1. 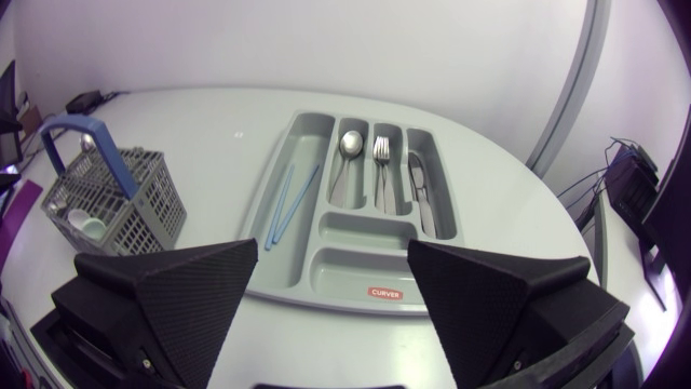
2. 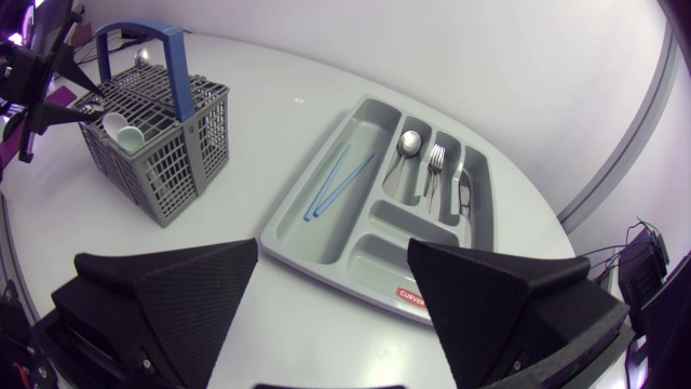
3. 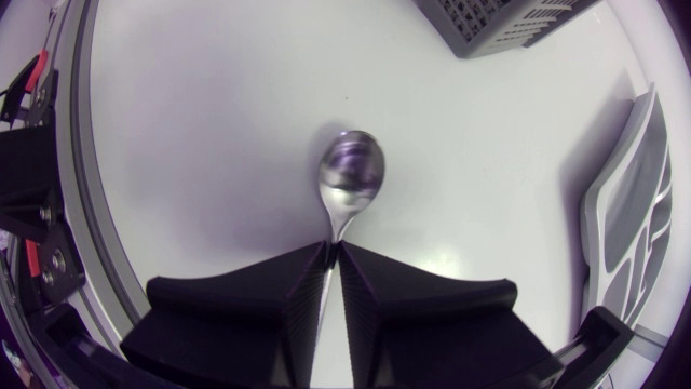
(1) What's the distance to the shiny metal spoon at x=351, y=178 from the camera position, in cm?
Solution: 10.1
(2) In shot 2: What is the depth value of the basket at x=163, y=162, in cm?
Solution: 19.9
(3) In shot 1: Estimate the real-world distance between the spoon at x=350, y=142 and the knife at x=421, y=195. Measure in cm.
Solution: 16.9
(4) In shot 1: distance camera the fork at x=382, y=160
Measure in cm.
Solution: 45.9
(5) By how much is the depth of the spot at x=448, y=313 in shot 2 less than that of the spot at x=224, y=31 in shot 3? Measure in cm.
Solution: 4.9
